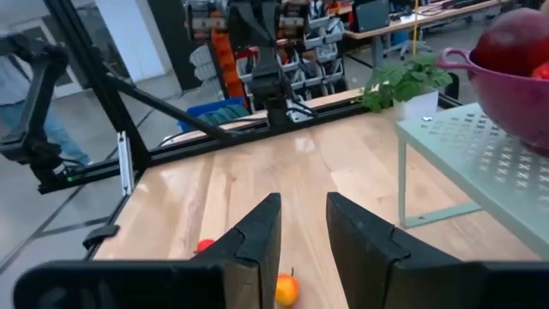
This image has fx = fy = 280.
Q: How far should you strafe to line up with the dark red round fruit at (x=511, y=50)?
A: Right 15.9 cm.
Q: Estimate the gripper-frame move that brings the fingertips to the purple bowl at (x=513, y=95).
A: Right 13.9 cm, up 3.0 cm and forward 8.0 cm.
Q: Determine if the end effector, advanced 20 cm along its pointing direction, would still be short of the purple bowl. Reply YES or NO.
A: NO.
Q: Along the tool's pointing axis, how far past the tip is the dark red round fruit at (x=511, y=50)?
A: Approximately 11.7 cm.
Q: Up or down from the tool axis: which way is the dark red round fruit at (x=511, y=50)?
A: Up.
